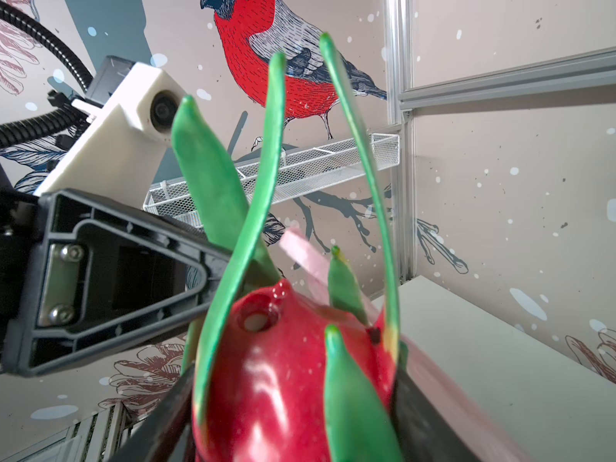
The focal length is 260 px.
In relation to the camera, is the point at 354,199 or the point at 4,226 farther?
the point at 354,199

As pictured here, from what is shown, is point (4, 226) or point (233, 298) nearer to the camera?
point (233, 298)

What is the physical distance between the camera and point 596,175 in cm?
37.9

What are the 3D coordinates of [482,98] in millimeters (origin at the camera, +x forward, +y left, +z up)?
(430, -280, 201)

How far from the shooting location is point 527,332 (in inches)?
20.52

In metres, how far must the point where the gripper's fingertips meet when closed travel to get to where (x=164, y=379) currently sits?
0.585

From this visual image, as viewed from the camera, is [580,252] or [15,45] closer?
[15,45]

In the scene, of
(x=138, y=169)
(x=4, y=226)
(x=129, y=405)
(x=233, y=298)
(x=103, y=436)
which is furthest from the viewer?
(x=129, y=405)

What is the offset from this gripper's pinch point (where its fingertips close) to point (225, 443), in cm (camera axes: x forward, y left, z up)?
(-2.6, 1.6, -0.4)

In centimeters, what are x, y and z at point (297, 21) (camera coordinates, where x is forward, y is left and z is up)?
(46.8, 2.1, 35.9)

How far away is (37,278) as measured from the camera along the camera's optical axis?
0.094 meters

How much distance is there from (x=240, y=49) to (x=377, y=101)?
1.011ft

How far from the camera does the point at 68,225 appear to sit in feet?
0.322

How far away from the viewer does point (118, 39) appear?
36.6cm

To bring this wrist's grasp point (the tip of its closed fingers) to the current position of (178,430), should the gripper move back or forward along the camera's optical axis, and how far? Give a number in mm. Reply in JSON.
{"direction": "back", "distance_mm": 26}

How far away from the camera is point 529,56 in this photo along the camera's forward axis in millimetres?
396

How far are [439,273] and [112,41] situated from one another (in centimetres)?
77.9

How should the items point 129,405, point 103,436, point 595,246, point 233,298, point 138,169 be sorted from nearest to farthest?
point 233,298, point 138,169, point 595,246, point 103,436, point 129,405

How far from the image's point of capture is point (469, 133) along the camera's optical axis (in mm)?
506

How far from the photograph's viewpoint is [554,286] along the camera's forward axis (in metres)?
0.464

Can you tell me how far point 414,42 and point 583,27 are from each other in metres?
0.262

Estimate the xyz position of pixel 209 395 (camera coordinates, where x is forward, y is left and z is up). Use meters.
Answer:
(0.072, 0.028, -0.043)

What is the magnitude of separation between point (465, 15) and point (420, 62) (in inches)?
3.97

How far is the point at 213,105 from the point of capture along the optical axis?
445 millimetres

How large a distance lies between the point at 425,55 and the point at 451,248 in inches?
15.36

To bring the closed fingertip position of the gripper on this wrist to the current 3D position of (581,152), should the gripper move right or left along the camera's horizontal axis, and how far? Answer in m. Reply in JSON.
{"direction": "right", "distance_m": 0.391}

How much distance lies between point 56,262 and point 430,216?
0.679 metres
